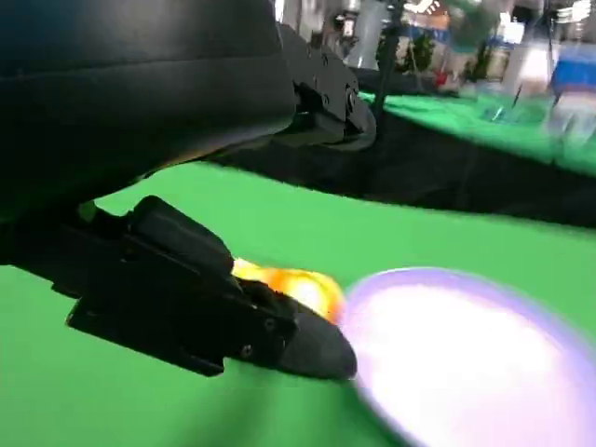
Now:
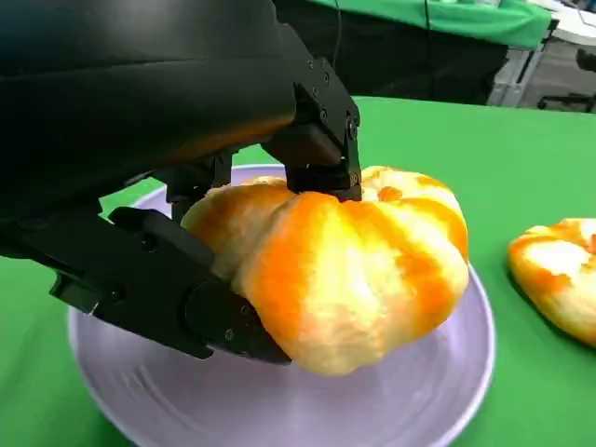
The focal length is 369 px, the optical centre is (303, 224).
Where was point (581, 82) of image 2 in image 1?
out of view
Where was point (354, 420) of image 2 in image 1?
out of view
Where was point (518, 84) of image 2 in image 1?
out of view
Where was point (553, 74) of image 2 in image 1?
out of view
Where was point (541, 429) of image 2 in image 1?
out of view
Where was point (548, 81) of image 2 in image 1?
out of view
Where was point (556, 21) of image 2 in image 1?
out of view
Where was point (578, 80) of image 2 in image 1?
out of view
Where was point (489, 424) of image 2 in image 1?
out of view
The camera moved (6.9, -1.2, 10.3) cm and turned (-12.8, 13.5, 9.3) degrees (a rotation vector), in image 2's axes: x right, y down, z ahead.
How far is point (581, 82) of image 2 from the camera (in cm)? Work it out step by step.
In image 1: out of view, so can't triangulate
Depth by eye ≈ 275.7 cm
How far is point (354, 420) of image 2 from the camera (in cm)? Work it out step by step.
In image 1: out of view, so can't triangulate
Depth by eye ≈ 14.6 cm
